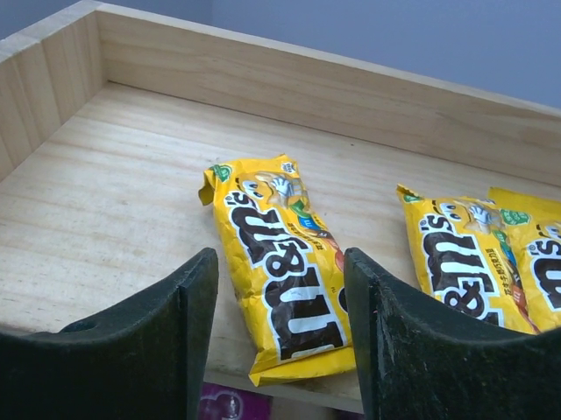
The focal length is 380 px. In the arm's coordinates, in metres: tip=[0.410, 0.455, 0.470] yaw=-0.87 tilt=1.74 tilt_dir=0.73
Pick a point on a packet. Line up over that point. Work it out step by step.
Packet: at (284, 254)
Where the gripper would land: (280, 255)
Offset right in the picture ≈ 0.001 m
Offset up in the picture ≈ 0.001 m
Picture right, in the arm's axes = (cos(yaw), sin(yaw)) = (cos(-0.87), sin(-0.87)) = (0.645, -0.764)
Picture up, in the arm's axes = (-sin(yaw), cos(yaw)) = (0.764, 0.645)
Move = offset right × picture right + offset up × picture up = 0.001 × (0.645, -0.764) + 0.001 × (0.764, 0.645) = (0.001, 0.000) m
Target = tip + move = (0.410, 0.455) + (0.001, 0.000) = (0.411, 0.455) m
Length of the move = √(0.001² + 0.000²) = 0.001 m
Lined up before the move (within 0.02 m)? 0.001 < 0.02, so yes
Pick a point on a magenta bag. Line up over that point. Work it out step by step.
Magenta bag: at (227, 404)
Where the gripper would land: (280, 255)
Offset right in the picture ≈ -0.010 m
Offset up in the picture ≈ 0.011 m, after correcting for the viewing angle (in raw pixels, the point is below the landing spot)
Picture right, in the arm's axes = (cos(yaw), sin(yaw)) = (cos(-0.87), sin(-0.87)) = (0.645, -0.764)
Picture up, in the arm's axes = (-sin(yaw), cos(yaw)) = (0.764, 0.645)
Move = offset right × picture right + offset up × picture up = -0.010 × (0.645, -0.764) + 0.011 × (0.764, 0.645) = (0.002, 0.015) m
Target = tip + move = (0.410, 0.455) + (0.002, 0.015) = (0.412, 0.470) m
Length of the move = √(0.002² + 0.015²) = 0.015 m
Lined up before the move (within 0.02 m)? 0.015 < 0.02, so yes
